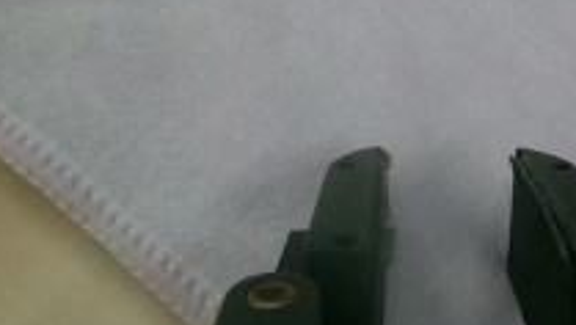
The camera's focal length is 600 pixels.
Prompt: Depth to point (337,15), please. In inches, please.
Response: That's 5.9 inches.

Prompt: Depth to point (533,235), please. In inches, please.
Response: That's 3.4 inches.

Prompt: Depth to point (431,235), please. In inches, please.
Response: That's 4.9 inches.

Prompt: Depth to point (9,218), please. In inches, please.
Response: That's 5.1 inches.

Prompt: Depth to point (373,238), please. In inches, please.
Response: That's 3.1 inches.

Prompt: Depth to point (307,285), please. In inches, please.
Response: That's 2.8 inches.

